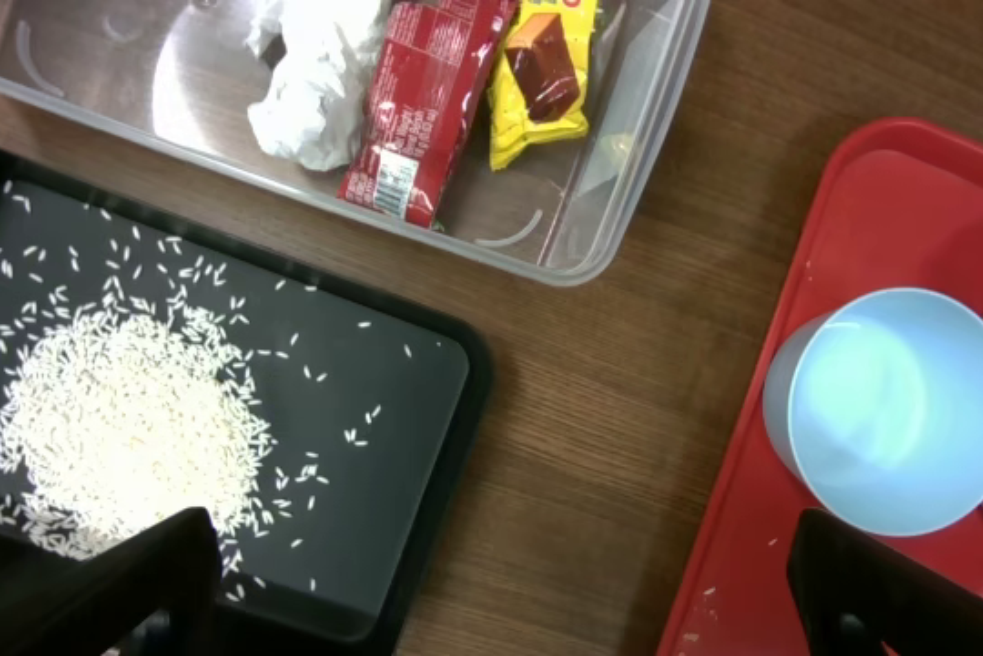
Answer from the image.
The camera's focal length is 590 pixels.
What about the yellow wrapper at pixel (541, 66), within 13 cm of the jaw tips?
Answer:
no
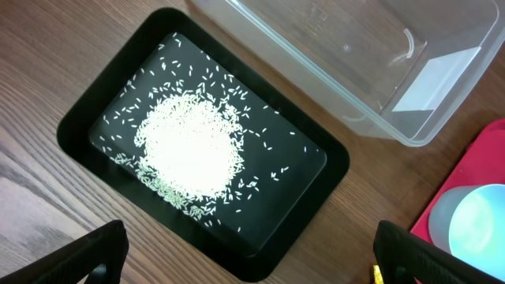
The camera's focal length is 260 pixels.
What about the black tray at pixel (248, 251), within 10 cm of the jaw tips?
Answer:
no
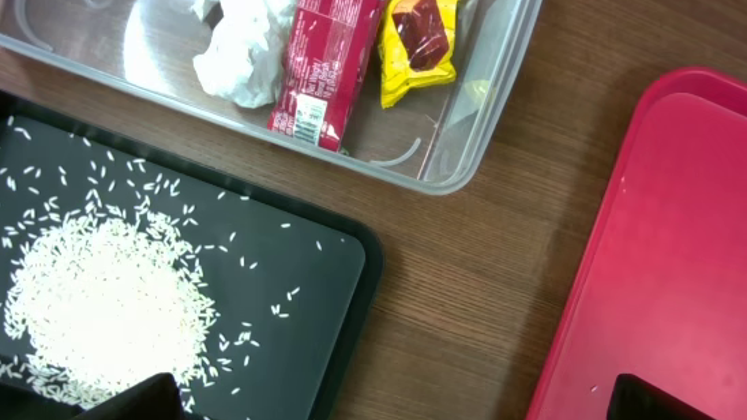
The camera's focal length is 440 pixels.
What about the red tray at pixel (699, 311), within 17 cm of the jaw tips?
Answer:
no
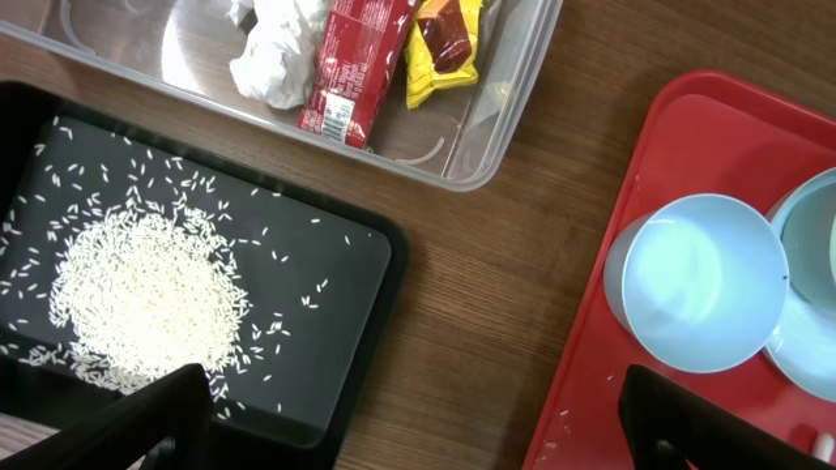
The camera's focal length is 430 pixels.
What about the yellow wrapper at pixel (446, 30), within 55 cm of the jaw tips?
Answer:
yes
